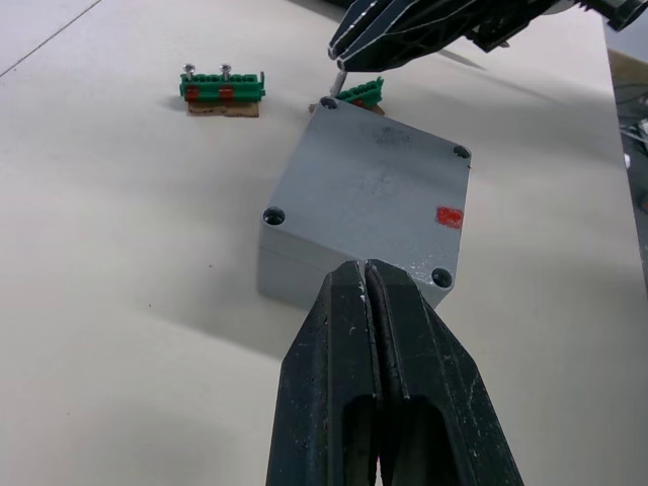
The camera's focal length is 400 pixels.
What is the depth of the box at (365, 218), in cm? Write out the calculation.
Physical size ≈ 6.8 cm
Opposite edges: (275, 188), (459, 251)
Size in the image = √((459 − 275)² + (251 − 188)²) = 194 px
Depth = focal length × physical size ÷ size in the image = 400 × 6.8 ÷ 194 = 14.0 cm
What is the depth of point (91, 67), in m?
0.23
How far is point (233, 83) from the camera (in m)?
0.22
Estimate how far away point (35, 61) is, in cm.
21.8
